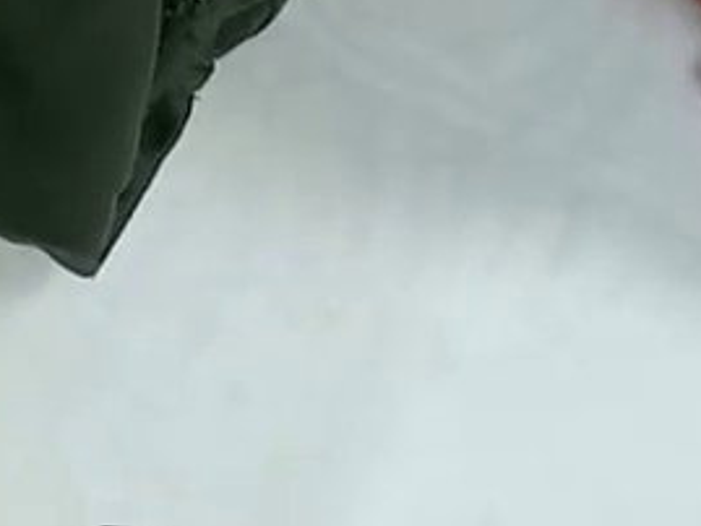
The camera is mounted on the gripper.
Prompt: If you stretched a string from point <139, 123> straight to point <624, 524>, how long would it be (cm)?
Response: 13.2 centimetres

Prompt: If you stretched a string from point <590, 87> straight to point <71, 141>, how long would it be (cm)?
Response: 10.8 centimetres

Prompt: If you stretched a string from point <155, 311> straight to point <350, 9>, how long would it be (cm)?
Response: 6.8 centimetres

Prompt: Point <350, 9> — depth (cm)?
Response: 23.0 centimetres

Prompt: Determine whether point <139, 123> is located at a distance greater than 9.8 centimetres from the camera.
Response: yes

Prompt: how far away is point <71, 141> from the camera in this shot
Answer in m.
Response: 0.190 metres

